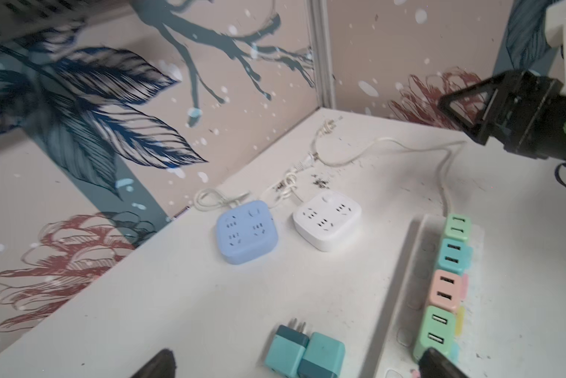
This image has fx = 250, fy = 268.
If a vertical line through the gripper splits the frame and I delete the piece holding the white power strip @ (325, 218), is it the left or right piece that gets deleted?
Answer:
right
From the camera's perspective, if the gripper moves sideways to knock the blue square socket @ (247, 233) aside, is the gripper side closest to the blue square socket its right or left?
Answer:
left
